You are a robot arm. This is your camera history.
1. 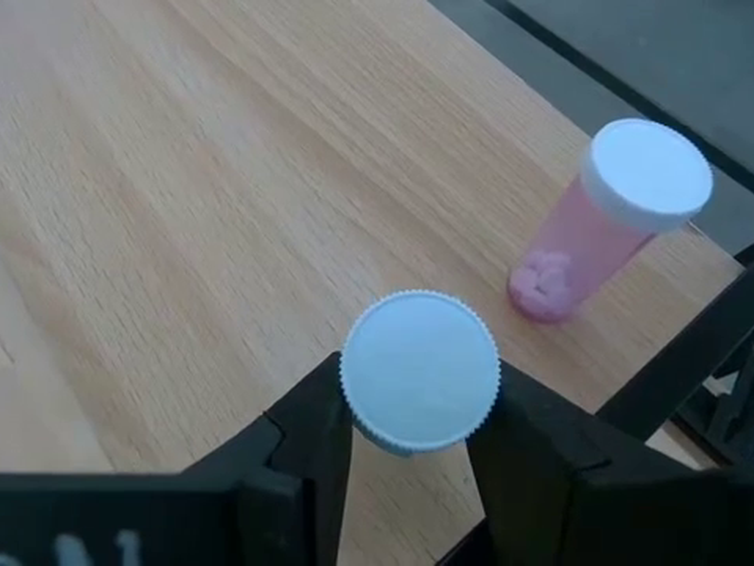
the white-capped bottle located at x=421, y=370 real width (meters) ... 0.025
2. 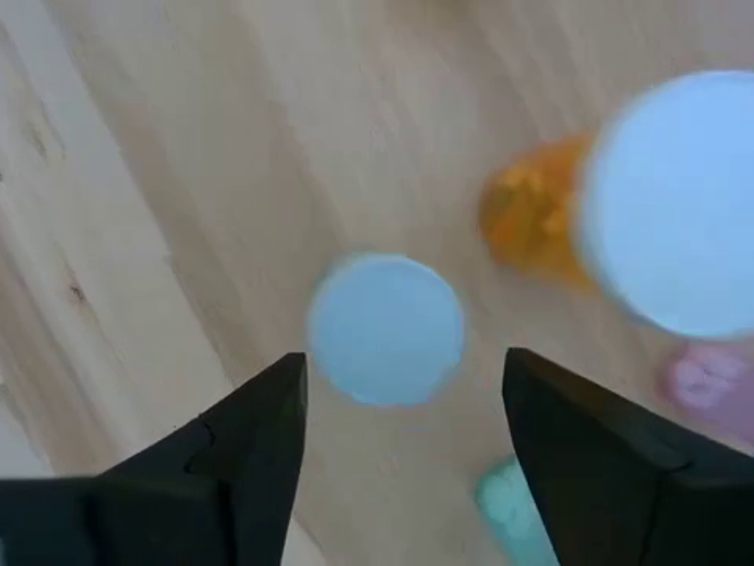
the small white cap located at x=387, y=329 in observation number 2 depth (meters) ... 0.085
